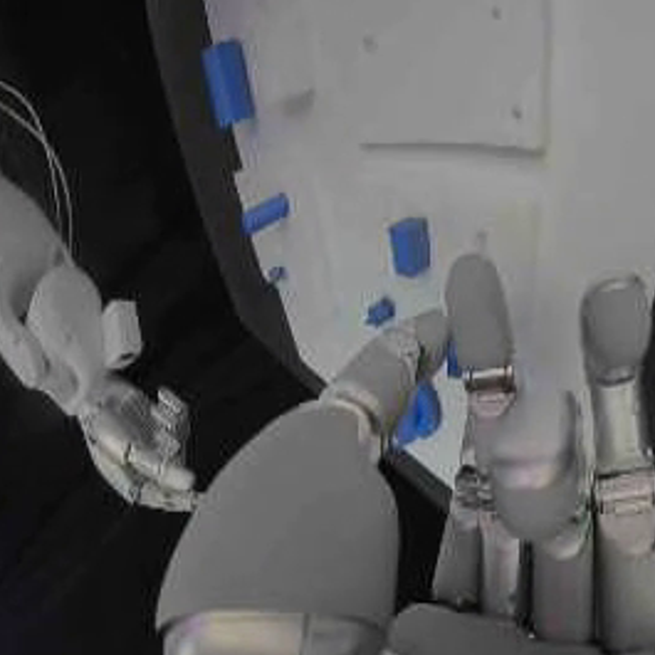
Point (527, 137) or point (374, 92): which one is farther away from the camera? Use a full sentence. Comparing point (374, 92) and point (527, 137), the more distant object is point (374, 92).
Does point (621, 166) fall at a range of less than 200 millimeters from the camera? yes
Tell me how far into the scene point (485, 92) sits, measured from the camera. Roughly is fine. Use a full sentence. Along the camera's viewing axis, point (485, 92) is 121 millimeters out.
Depth to point (226, 396), please. Roughly is fine. Use a full sentence. The depth of point (226, 396) is 1293 millimeters.
